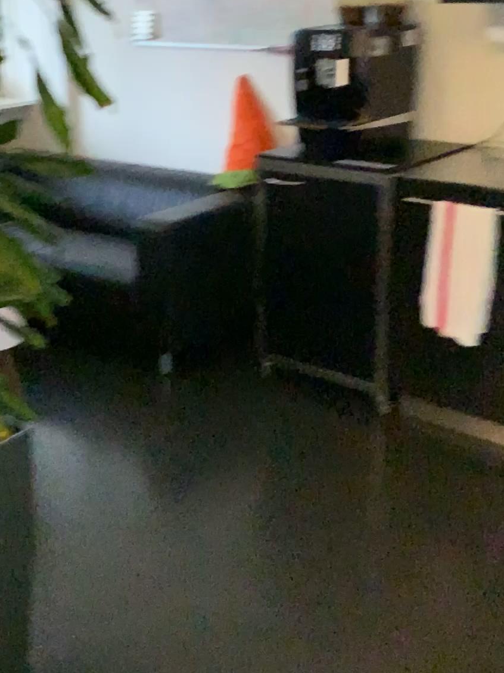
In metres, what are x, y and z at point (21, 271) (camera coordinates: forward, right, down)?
(1.58, -0.39, -0.11)

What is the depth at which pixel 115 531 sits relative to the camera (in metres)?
2.81

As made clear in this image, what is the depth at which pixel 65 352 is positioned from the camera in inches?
157

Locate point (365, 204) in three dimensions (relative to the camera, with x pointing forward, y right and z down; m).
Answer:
(3.25, 0.39, -0.45)

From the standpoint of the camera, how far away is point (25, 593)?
196cm

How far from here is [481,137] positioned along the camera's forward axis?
11.6 feet

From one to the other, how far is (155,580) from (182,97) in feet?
8.10

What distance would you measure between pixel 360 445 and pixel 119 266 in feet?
3.76

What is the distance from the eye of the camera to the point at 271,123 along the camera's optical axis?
4057 millimetres

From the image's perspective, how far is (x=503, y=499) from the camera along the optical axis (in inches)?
117

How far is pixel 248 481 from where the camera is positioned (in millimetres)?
3087

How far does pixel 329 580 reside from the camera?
2617 millimetres

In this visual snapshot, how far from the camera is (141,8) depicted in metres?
4.26

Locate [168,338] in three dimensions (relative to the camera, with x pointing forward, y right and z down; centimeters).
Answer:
(377, -33, 1)
